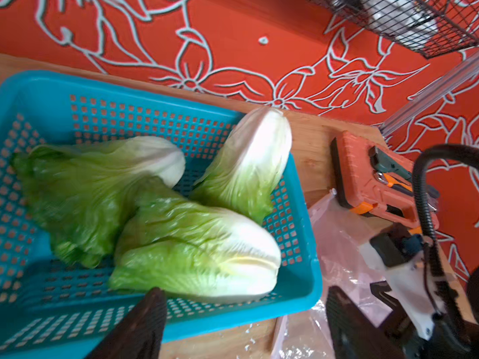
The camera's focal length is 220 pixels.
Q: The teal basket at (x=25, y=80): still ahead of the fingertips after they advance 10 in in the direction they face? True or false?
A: false
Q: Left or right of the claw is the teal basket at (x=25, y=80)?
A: left
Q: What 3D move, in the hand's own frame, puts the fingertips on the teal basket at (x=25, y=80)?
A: left 9.0 in, up 2.4 in, forward 7.2 in
